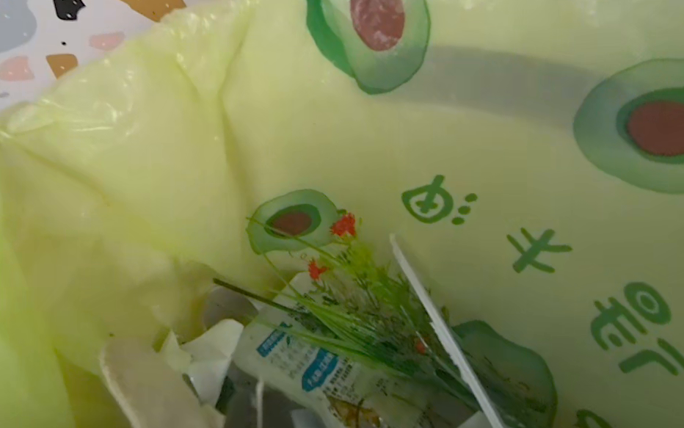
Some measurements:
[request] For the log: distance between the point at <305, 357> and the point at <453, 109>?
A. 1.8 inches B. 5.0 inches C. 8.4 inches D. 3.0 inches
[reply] B
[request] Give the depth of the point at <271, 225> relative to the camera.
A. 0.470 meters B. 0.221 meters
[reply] B
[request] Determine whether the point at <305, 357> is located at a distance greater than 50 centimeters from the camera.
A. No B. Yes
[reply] A
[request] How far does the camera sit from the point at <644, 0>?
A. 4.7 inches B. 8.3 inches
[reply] A
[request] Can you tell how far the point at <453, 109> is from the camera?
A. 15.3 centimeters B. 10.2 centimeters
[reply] A
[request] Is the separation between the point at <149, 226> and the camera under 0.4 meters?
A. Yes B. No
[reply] A
